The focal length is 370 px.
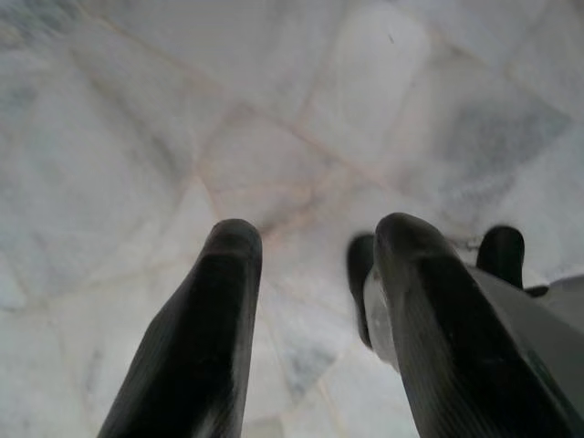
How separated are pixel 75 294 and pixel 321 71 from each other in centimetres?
57.5

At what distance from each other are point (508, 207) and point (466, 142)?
0.13 metres

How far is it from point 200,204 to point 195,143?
0.10 metres

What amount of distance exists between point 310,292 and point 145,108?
16.49 inches

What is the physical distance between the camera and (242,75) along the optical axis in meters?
0.61

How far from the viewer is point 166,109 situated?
2.029 feet

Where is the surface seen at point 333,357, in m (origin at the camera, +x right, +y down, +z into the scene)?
(0.067, 0.239, 0.635)

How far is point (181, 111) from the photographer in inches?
24.33

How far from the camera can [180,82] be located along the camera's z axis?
615 millimetres

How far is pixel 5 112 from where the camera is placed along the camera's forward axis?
63.0 cm

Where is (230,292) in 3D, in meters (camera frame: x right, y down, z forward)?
(-0.011, 0.013, 0.064)

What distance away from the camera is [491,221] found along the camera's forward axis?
0.61 meters

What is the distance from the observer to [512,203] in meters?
0.61

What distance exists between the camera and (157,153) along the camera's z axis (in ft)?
2.05

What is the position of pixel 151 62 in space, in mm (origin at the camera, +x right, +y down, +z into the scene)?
(-240, -262, 614)

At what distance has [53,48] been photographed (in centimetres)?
61.9

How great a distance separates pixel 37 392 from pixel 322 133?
2.253 ft

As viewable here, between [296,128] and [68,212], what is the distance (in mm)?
419
